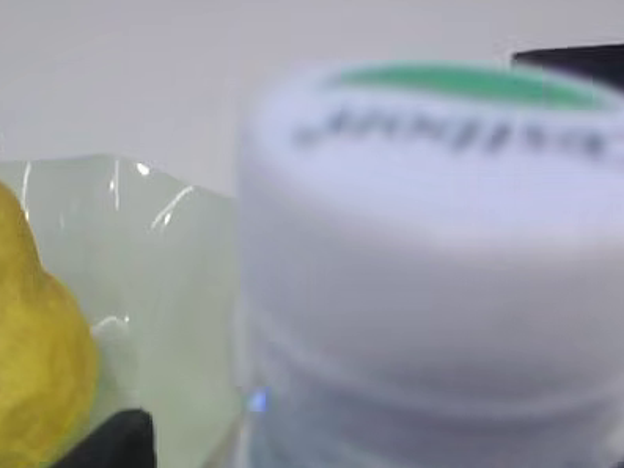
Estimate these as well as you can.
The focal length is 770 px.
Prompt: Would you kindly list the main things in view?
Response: White capped container, yellow rounded object, pale green glossy item, dark shapes at the edges

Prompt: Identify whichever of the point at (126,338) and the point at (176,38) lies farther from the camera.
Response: point at (176,38)

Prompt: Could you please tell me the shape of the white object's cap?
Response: Round, like a short cylinder

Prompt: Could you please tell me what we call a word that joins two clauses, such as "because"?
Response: A conjunction

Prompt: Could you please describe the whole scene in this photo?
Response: A white, capped container stands very close to the camera, slightly blurred, with dark lettering and a green patch on its top. To the left, a rounded yellow object sits against a pale green, glossy, wavy-edged surface. The background is plain and light, with dark shapes at the lower left and upper right edges.

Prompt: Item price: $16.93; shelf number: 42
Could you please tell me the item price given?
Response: $16.93

